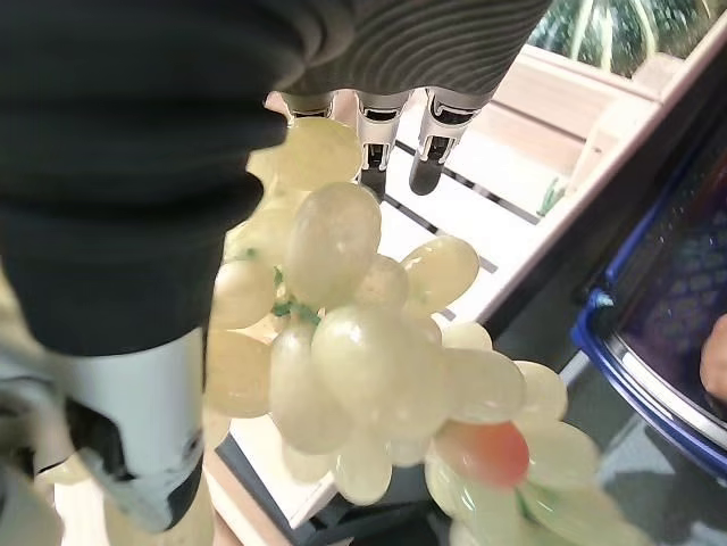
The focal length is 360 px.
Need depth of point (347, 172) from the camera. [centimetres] 11.6
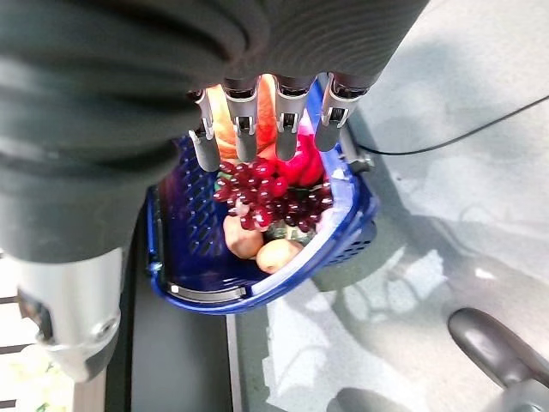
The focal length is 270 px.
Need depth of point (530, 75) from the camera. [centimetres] 46.5
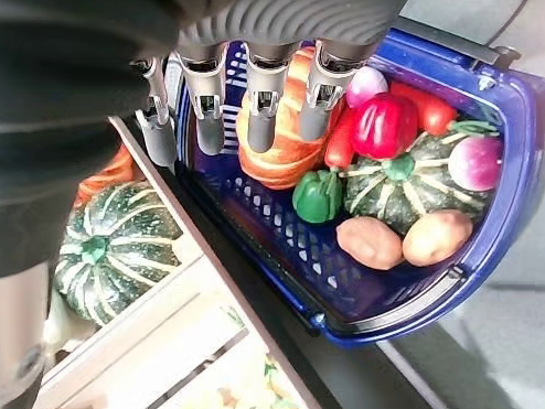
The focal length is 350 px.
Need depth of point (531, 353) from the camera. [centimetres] 59.0
